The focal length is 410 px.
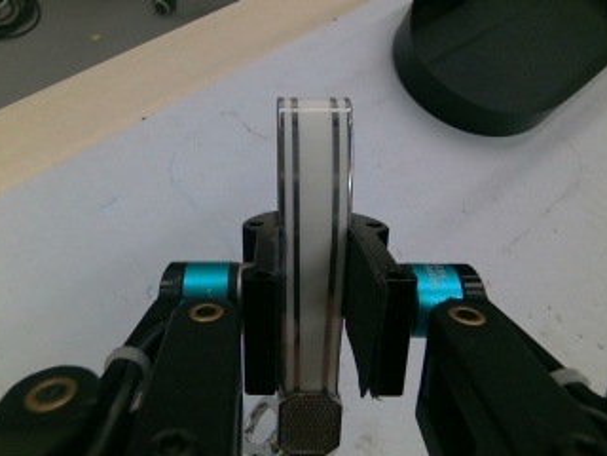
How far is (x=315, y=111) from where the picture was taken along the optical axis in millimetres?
90

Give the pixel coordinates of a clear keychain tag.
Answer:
[312,236]

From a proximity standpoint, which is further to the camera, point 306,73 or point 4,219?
point 306,73

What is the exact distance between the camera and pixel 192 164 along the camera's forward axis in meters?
0.29

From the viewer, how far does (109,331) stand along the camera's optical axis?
0.23 m

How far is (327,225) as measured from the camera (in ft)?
0.31

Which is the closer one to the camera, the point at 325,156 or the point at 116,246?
the point at 325,156

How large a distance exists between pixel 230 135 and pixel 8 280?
175 millimetres

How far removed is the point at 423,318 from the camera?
82mm

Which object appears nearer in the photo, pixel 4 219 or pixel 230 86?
pixel 4 219

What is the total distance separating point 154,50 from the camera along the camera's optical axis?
352mm

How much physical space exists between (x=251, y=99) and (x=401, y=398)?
237 mm

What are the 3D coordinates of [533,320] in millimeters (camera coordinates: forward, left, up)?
(288, -154, -62)

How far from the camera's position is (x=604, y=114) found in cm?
38.4

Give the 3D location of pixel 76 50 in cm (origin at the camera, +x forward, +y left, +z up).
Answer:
(110.3, 63.7, 49.9)

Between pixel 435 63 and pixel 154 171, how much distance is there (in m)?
0.26

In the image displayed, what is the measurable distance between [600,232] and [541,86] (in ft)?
0.46

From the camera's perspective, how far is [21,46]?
3.536ft
